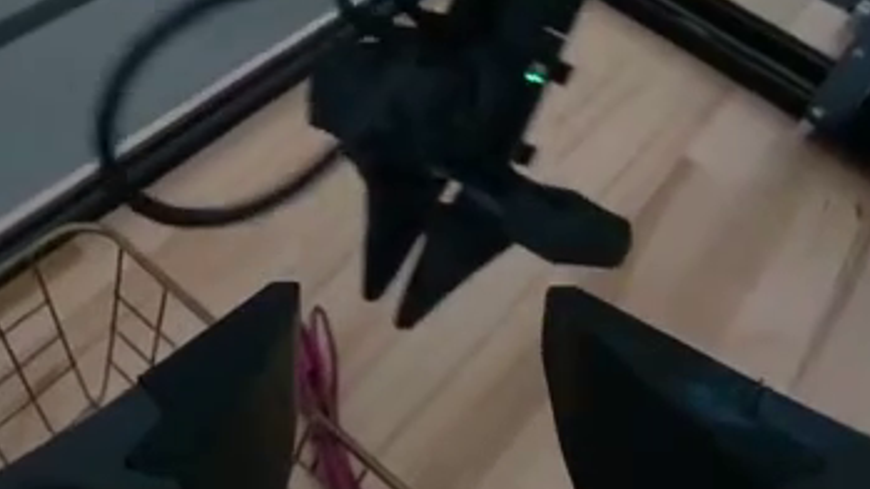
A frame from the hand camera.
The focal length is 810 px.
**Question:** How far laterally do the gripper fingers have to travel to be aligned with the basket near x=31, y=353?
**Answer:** 0.194 metres to the left

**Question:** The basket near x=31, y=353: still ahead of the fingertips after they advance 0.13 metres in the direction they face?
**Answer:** yes

